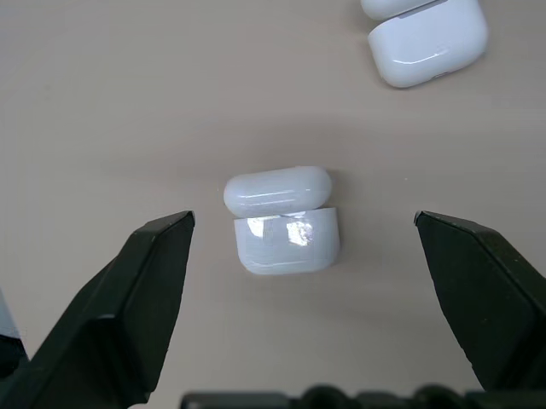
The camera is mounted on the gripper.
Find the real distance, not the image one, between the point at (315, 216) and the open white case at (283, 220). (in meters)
about 0.014 meters
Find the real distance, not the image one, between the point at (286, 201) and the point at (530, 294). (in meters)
about 0.094 meters
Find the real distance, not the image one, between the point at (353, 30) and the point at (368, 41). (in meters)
about 0.011 meters
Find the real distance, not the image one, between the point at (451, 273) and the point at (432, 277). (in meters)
about 0.008 meters
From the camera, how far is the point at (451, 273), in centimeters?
about 8.3 centimeters
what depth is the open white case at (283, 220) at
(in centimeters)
about 14.6 centimeters
